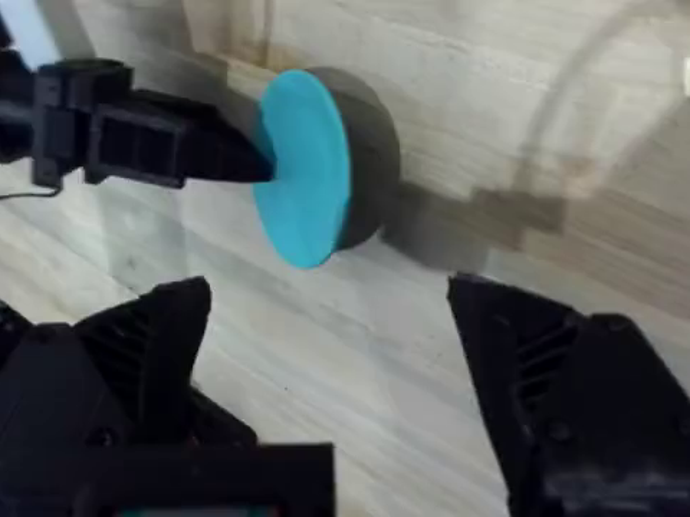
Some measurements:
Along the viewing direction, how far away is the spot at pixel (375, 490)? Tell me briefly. From the viewpoint of this photo, the spot at pixel (375, 490) is 39.3 cm away.
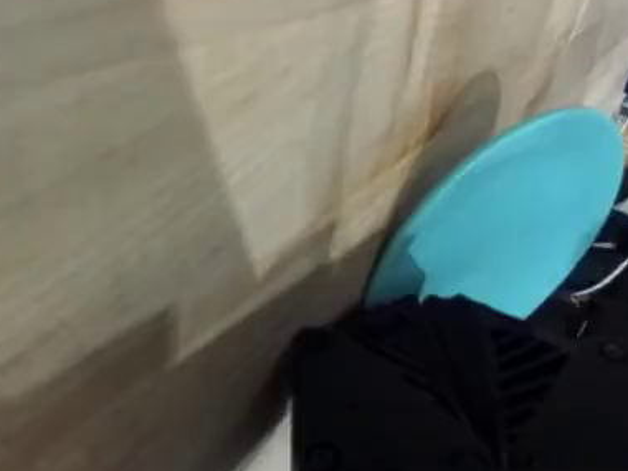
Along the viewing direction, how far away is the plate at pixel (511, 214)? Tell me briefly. From the viewpoint of this photo, the plate at pixel (511, 214) is 20.8 cm away.
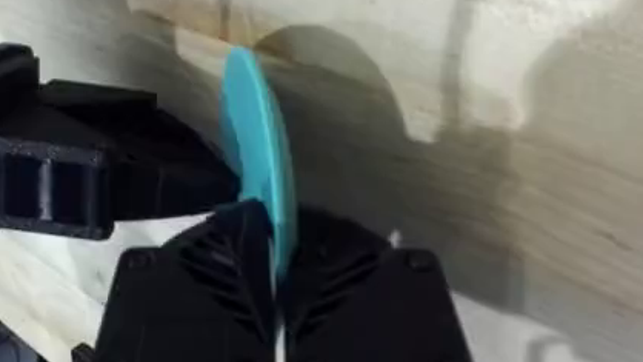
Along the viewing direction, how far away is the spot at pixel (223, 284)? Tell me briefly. From the viewpoint of this photo, the spot at pixel (223, 284) is 14.6 cm away.
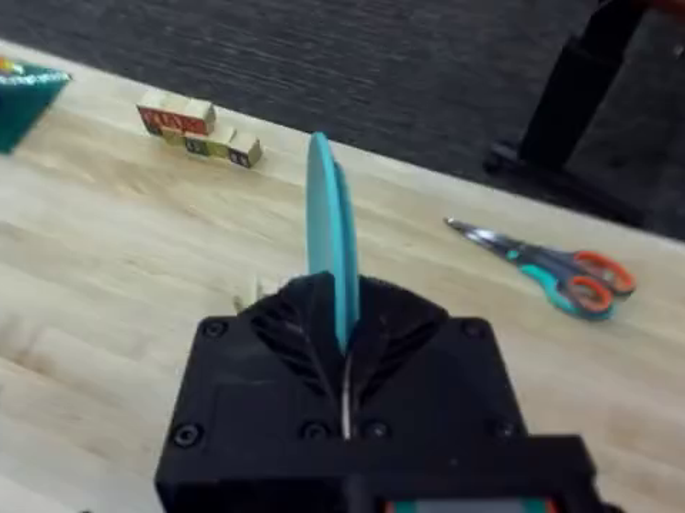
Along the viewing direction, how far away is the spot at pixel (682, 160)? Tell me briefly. From the viewpoint of this photo, the spot at pixel (682, 160) is 189.1 cm away.
